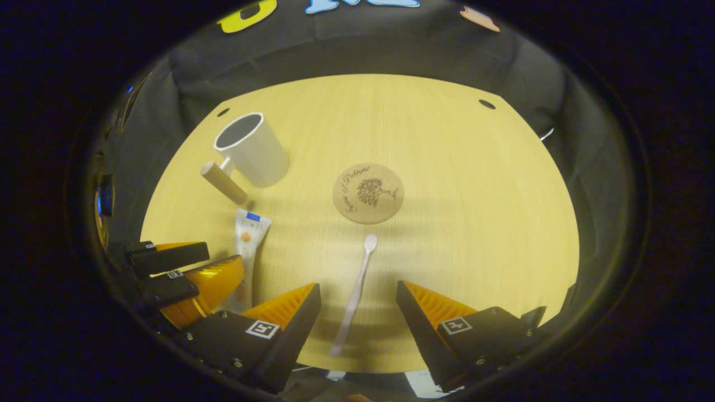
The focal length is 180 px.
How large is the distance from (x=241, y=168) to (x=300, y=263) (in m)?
0.14

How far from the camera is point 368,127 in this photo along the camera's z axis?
25.5 centimetres

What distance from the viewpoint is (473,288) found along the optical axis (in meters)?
0.14

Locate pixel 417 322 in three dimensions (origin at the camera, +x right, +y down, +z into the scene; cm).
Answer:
(3.8, 8.6, 8.8)

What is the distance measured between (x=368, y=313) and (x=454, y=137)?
30.2 centimetres

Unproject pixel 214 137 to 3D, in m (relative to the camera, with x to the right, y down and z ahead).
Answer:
(-0.354, -0.190, 0.300)

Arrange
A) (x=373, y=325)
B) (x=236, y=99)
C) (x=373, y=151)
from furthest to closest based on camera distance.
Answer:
(x=236, y=99) → (x=373, y=151) → (x=373, y=325)

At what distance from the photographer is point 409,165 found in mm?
217

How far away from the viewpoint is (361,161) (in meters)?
0.22

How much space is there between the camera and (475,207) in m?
0.19

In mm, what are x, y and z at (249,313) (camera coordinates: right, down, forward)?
(-70, 78, 78)

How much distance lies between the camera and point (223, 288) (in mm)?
103

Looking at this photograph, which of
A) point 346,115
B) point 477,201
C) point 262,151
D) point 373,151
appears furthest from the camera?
point 346,115

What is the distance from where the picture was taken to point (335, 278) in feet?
0.54

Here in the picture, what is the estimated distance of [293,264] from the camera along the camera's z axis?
0.560 ft

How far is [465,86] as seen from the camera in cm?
36.5

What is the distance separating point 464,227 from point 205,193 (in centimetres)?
39.0

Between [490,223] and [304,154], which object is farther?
[304,154]

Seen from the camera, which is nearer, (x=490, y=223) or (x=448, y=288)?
(x=448, y=288)

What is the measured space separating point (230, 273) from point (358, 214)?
0.15 meters

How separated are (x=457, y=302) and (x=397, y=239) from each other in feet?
0.32

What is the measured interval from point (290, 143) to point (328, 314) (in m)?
0.27

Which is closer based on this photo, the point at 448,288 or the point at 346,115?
the point at 448,288
